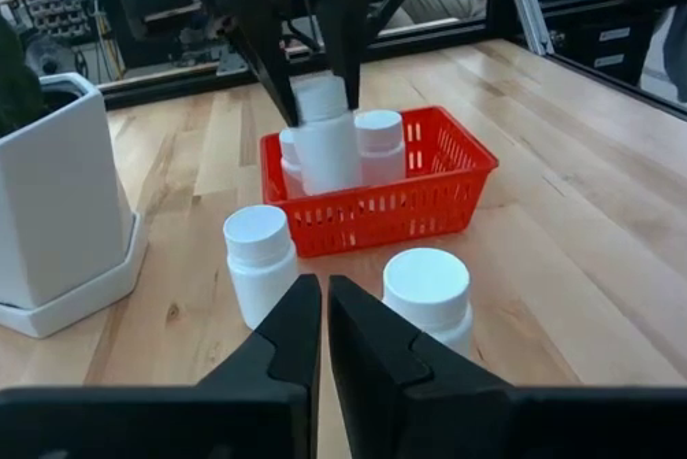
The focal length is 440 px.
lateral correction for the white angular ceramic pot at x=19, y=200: left
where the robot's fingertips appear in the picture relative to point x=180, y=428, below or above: above
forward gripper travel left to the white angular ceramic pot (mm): 153
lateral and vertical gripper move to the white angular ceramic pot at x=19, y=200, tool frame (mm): left 168, down 25
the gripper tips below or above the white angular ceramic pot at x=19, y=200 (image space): below
